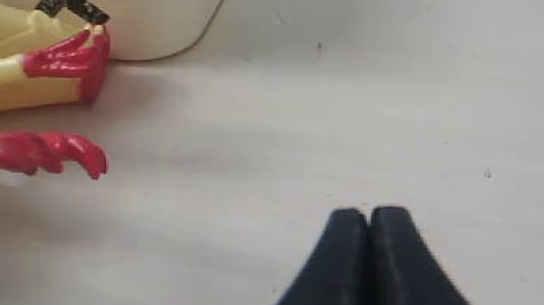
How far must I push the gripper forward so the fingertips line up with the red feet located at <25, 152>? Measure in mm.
148 mm
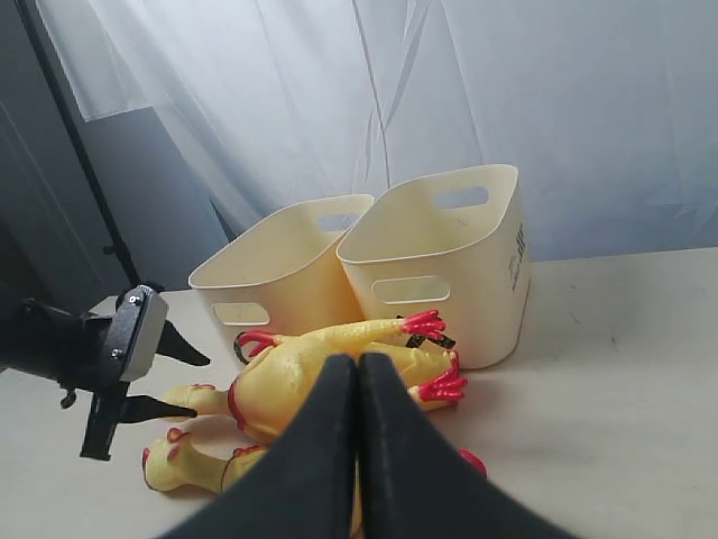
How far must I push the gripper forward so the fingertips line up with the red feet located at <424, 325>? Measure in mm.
302 mm
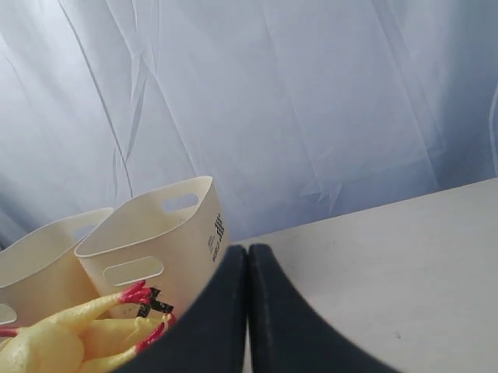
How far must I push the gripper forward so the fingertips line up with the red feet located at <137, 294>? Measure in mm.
234 mm
